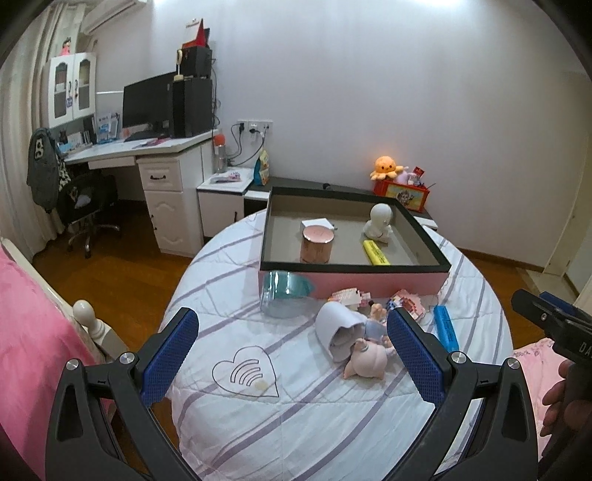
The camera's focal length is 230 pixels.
If I'm looking through this camera, how far away is the yellow highlighter at (376,252), in meters? Roughly is fine. Just the number.
0.36
What depth would a depth sensor at the camera report for the white figurine at (380,223), in meters? Roughly is fine. Just the number.
0.39
what depth is the pink box at (352,283) at
In meters, please. Roughly is fine. Just the number.
0.28
How far are the spot at (231,126) and the rose-gold tin at (317,244) from each other, in meters? Roughly is fine. Just the number.
1.40
Compute the depth of the rose-gold tin at (317,244) in camera coordinates. In meters, please. Roughly is fine. Just the number.
0.31
